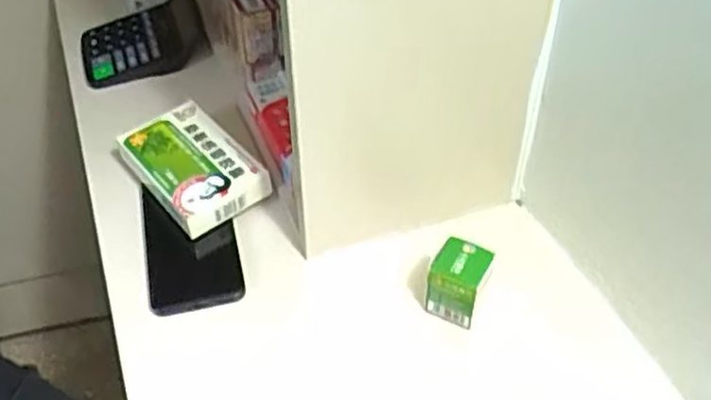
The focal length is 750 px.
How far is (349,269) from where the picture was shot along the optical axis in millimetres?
648

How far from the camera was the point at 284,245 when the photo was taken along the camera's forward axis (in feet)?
2.12

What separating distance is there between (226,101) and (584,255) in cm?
39.4

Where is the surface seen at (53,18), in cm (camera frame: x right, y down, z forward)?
(-38.8, -23.3, 91.7)

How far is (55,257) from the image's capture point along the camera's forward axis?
3.942ft

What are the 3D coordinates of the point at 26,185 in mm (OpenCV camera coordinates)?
(-521, -22, 1135)

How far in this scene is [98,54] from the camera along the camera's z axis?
31.90 inches

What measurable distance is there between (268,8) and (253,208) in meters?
0.19

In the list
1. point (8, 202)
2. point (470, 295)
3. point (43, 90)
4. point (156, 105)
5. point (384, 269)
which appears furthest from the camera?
point (8, 202)

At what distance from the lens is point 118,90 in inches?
32.72

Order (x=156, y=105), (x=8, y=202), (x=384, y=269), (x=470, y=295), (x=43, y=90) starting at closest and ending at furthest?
(x=470, y=295) → (x=384, y=269) → (x=156, y=105) → (x=43, y=90) → (x=8, y=202)

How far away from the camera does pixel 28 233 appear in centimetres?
118.1

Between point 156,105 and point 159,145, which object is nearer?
point 159,145

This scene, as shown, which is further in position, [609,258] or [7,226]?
[7,226]

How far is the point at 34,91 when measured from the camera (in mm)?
1018

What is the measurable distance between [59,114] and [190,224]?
53.2 centimetres

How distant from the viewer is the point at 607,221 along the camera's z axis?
60.5 centimetres

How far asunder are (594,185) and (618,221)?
33mm

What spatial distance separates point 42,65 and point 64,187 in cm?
22.3

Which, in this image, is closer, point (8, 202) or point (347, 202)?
point (347, 202)

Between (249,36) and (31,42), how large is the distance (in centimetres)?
42.8

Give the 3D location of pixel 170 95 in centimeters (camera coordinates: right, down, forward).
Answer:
(-21.0, -11.9, 82.8)

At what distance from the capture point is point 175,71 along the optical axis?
0.83m
